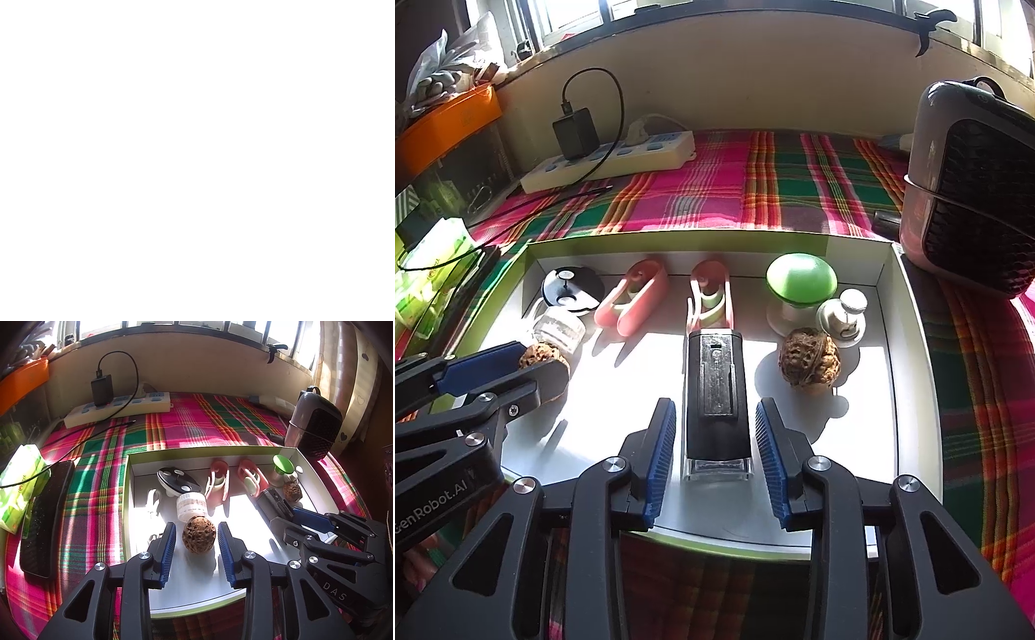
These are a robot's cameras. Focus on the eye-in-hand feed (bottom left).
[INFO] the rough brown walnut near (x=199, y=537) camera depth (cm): 11.1
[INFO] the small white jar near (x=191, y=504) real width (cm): 2.7
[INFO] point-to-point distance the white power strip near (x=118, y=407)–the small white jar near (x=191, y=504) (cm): 26.6
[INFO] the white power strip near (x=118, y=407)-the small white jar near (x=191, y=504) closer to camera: small white jar
